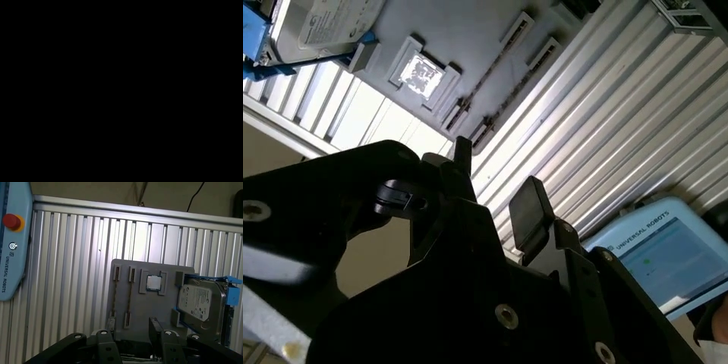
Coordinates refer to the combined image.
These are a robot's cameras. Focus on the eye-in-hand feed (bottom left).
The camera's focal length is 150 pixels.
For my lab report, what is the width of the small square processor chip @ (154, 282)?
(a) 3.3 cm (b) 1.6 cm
a
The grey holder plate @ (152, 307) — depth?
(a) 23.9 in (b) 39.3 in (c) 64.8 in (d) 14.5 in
d
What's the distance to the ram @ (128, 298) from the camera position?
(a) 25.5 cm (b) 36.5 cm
b
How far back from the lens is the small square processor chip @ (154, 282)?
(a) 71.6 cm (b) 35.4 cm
b
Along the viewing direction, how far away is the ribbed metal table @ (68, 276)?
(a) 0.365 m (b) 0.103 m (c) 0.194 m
a
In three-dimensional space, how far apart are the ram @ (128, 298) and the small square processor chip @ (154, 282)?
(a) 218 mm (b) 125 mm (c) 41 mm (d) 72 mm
d
